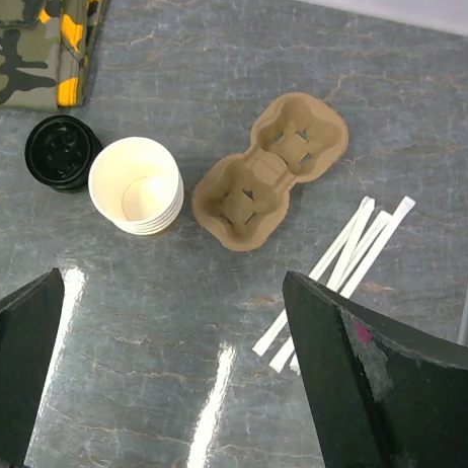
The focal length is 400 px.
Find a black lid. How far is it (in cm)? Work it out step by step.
Pixel: (63, 146)
Edges: (46, 184), (75, 118)
Span in the image = √((75 − 46)² + (184 − 118)²) = 72 px
Physical span ≈ 8.9 cm
Distance from the camera = focal length × physical span / span in the image = 400 × 8.9 / 72 = 49.4 cm
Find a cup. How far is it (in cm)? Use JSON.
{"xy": [135, 178], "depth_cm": 45.2}
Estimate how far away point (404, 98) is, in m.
0.528
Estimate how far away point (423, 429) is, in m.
0.067
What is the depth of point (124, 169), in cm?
42.7
